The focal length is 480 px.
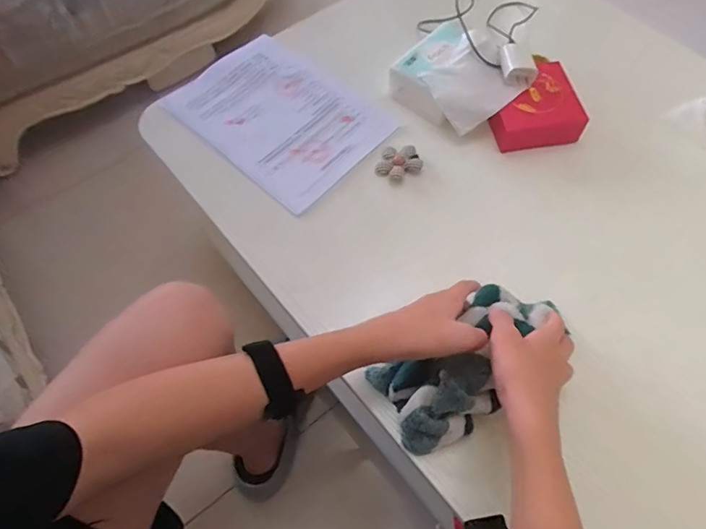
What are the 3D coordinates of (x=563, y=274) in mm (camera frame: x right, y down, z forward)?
(292, 14, 657)

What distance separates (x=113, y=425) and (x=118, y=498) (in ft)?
0.308

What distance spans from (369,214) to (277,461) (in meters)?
0.446

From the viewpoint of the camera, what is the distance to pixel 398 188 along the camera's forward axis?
0.648 meters

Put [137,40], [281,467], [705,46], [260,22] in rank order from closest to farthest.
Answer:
[281,467], [137,40], [260,22], [705,46]

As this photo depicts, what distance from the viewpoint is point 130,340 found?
1.497ft

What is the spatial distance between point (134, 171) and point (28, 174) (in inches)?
8.22

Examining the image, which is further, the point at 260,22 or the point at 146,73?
the point at 260,22

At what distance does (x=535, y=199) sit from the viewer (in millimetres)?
667

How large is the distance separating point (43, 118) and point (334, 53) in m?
0.652

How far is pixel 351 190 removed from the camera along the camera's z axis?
2.088 feet

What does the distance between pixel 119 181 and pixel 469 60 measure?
0.834 m

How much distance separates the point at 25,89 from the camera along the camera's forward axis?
2.998 feet

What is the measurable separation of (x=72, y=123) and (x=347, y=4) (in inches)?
25.82

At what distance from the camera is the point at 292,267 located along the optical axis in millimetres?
630

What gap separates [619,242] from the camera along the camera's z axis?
2.115 ft

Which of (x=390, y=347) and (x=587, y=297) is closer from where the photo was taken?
(x=390, y=347)

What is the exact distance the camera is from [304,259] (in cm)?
63.2

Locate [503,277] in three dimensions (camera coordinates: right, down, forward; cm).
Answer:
(21.2, 1.7, 66.8)

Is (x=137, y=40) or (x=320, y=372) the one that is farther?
(x=137, y=40)

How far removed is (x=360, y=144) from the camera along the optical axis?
66.9cm

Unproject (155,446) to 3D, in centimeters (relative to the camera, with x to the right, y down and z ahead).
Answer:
(-14.7, 13.7, 37.4)

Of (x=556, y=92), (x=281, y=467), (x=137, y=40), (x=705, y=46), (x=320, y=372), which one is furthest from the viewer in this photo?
(x=705, y=46)
